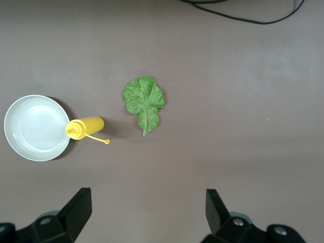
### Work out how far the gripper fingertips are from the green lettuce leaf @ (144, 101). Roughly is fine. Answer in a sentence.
The distance from the fingertips to the green lettuce leaf @ (144, 101) is 425mm.

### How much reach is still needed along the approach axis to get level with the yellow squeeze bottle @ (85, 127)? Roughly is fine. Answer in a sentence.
Only counting the approach direction, the yellow squeeze bottle @ (85, 127) is forward of the fingertip plane by 301mm.

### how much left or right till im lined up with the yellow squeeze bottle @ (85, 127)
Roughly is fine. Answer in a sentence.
The arm's lateral step to align the jaws with the yellow squeeze bottle @ (85, 127) is 170mm to the left.

